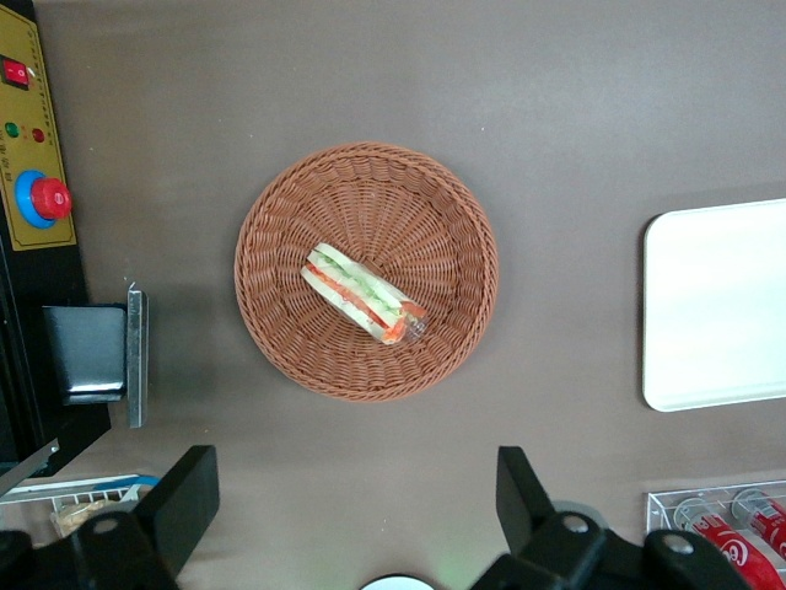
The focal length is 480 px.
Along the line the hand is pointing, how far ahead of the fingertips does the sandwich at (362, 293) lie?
33.1 centimetres.
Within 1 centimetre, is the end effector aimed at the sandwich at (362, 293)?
No.
